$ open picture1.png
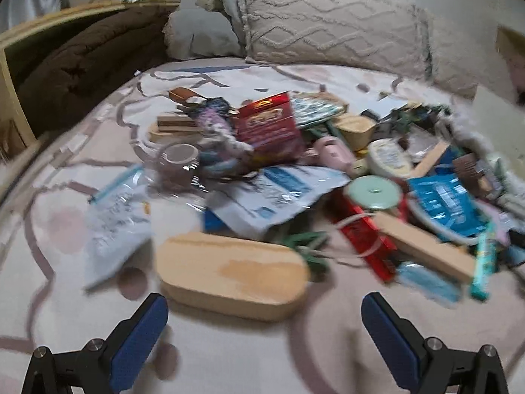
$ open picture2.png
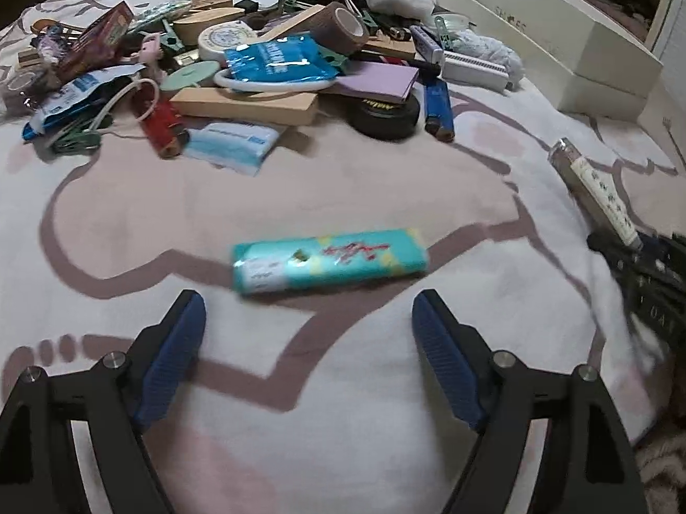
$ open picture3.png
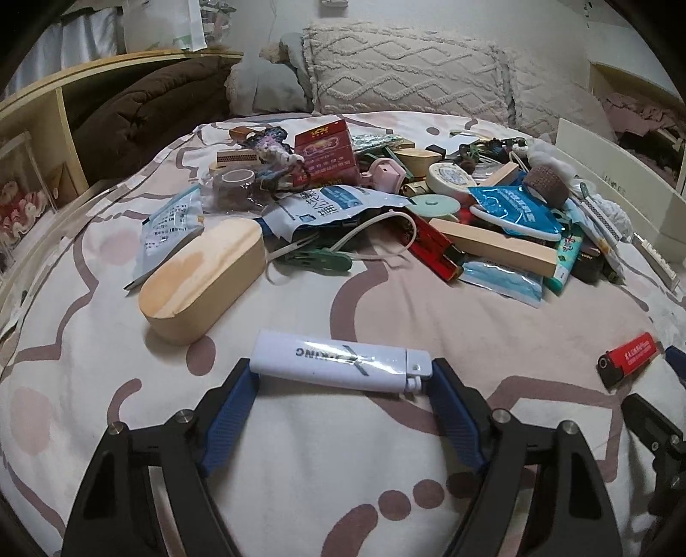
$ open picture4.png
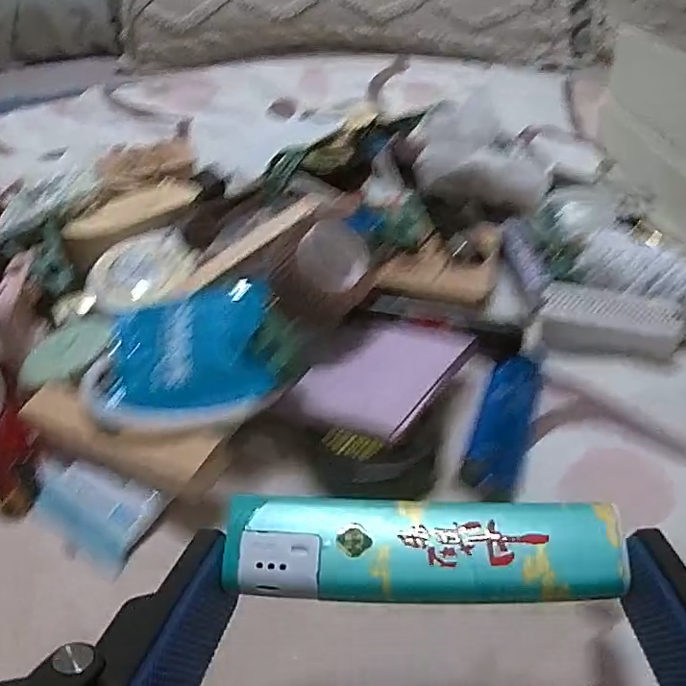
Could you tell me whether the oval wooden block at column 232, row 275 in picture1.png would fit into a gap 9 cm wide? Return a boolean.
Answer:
True
